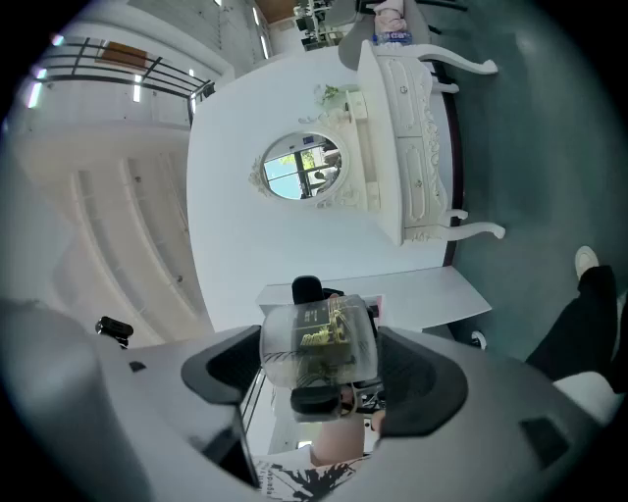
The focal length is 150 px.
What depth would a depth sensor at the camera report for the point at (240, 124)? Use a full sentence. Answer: Looking through the camera, the point at (240, 124) is about 84.0 cm away.
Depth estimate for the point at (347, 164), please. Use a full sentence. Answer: The camera sees the point at (347, 164) at a depth of 88.1 cm.
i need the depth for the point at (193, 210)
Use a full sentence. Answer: The point at (193, 210) is at a depth of 121.3 cm.
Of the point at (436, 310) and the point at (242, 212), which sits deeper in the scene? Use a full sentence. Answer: Comparing the point at (436, 310) with the point at (242, 212), the object at greater depth is the point at (242, 212).
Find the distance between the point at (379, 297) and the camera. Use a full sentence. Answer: The point at (379, 297) sits 115.0 cm from the camera.
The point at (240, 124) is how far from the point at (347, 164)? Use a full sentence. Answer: The point at (347, 164) and the point at (240, 124) sit about 86.9 cm from each other.
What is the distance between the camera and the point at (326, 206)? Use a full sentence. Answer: By my estimate, the point at (326, 206) is 105.1 cm from the camera.
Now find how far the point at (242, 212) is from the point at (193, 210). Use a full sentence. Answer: The distance of the point at (193, 210) from the point at (242, 212) is about 60.3 cm.
